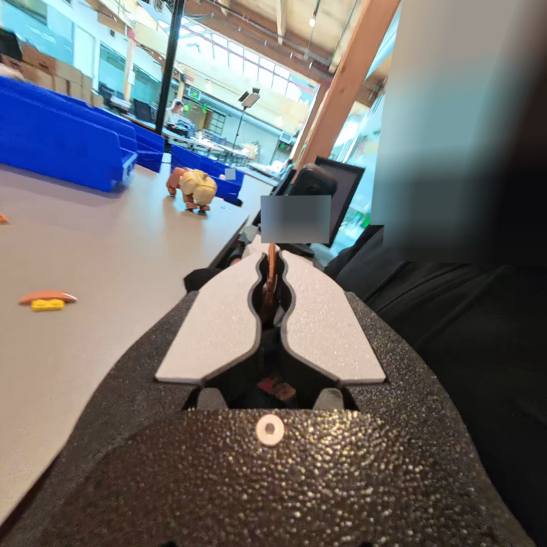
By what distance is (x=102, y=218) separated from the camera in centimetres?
32.8

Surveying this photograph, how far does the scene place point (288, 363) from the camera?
0.070 m

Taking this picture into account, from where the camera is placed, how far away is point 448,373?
164 millimetres

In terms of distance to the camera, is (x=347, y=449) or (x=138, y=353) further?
(x=138, y=353)

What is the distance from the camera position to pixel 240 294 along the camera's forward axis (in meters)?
0.093

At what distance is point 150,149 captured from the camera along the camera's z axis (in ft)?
2.701

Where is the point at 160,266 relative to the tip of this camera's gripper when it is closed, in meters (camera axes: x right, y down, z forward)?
(-0.138, 0.002, 0.140)

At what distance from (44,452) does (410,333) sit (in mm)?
243

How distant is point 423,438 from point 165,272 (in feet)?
0.920

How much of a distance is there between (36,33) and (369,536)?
7.620 metres

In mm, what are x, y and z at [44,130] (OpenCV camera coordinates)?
(-339, -211, 339)

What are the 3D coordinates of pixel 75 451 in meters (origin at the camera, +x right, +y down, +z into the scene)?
(-0.042, 0.038, 0.049)

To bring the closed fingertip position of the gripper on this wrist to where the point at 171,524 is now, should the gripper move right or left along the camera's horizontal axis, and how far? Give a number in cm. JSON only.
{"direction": "left", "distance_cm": 1.6}

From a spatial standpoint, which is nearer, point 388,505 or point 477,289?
point 388,505

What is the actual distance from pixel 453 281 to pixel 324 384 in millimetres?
188

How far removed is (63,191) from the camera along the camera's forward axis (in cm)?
35.1

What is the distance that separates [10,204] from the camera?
0.271 meters

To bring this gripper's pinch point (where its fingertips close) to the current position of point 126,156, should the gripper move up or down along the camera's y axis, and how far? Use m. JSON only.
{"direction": "up", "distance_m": 0.242}

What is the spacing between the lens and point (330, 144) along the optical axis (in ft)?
5.327

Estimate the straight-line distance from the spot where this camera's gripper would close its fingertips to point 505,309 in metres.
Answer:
0.167

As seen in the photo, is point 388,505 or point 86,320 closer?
point 388,505

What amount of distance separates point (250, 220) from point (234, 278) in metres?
0.795

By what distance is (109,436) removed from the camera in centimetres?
5.1

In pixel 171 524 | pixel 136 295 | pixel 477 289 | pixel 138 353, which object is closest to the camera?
pixel 171 524

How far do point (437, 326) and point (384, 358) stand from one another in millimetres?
148

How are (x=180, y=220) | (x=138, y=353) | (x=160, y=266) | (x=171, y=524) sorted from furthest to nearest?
(x=180, y=220)
(x=160, y=266)
(x=138, y=353)
(x=171, y=524)

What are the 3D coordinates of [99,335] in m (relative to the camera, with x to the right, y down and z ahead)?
(-0.131, 0.047, 0.173)
